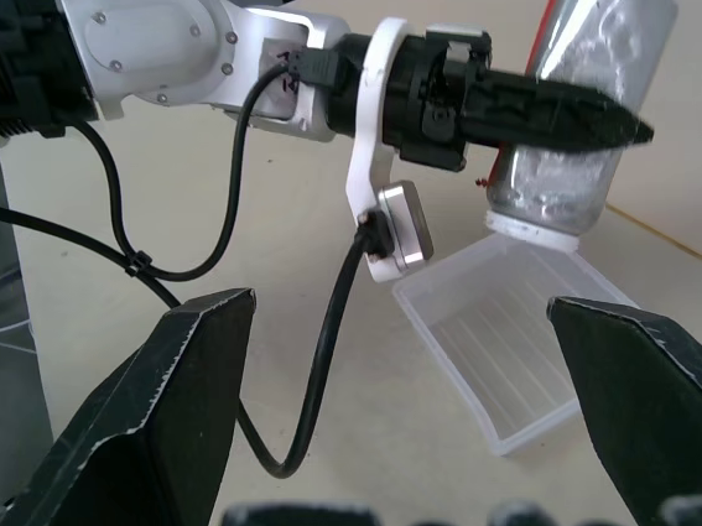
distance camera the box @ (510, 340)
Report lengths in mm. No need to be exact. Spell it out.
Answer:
two hundred eighty-five millimetres
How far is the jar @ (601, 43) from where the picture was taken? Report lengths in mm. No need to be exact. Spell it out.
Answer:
one hundred eighty-eight millimetres
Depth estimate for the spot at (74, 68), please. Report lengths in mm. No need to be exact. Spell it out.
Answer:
two hundred eight millimetres
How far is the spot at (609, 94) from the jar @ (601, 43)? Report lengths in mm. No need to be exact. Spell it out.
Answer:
twenty millimetres
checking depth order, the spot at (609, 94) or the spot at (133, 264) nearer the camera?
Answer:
the spot at (609, 94)
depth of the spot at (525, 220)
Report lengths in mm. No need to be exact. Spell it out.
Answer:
two hundred nine millimetres
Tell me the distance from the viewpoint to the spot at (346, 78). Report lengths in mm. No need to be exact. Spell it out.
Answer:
two hundred nineteen millimetres
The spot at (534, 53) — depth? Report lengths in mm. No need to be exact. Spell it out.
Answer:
two hundred six millimetres
